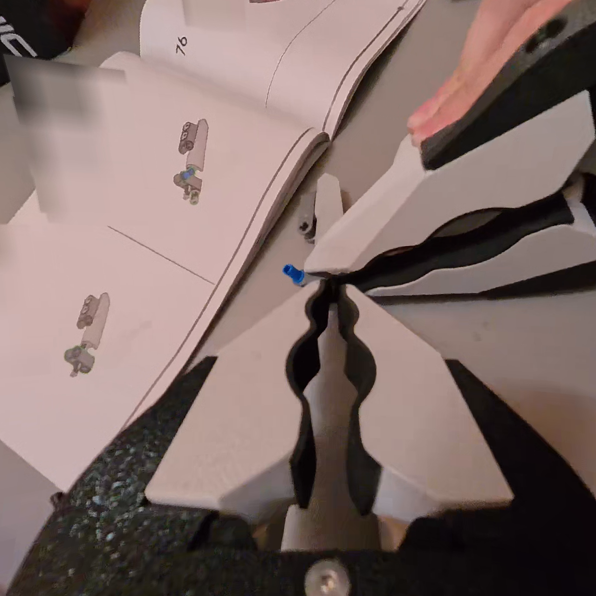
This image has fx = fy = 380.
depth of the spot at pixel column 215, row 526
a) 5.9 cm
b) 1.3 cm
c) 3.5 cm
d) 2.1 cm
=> a) 5.9 cm
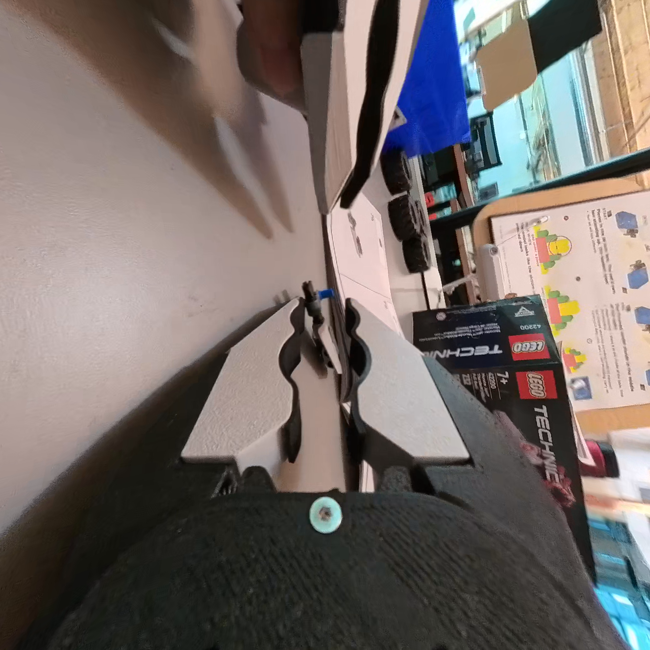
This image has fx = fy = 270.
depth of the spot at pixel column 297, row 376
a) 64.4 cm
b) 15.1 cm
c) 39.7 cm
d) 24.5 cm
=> b) 15.1 cm
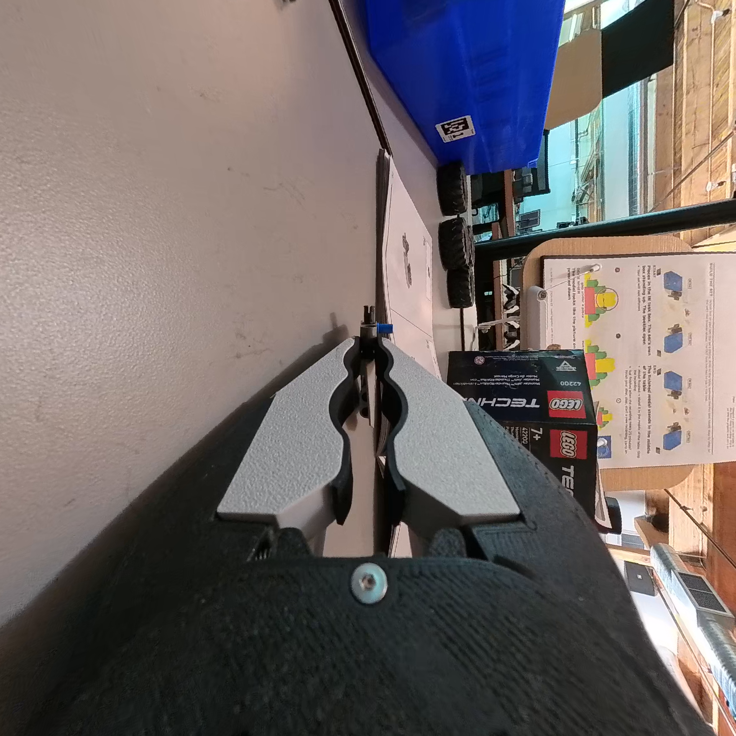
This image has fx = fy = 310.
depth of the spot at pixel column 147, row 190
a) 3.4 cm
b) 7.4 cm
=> b) 7.4 cm
